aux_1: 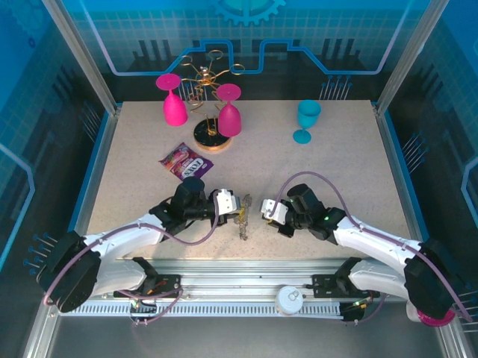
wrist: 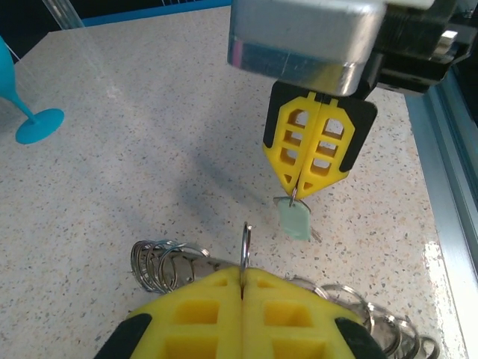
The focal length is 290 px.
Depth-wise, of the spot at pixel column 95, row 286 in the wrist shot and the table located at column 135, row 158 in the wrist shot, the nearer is the spot at pixel column 95, row 286 in the wrist shot.
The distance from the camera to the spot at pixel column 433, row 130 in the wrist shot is 11.1 inches.
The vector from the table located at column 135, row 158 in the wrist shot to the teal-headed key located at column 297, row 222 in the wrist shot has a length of 8.9 inches.
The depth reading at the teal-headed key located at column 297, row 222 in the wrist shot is 7.6 inches.
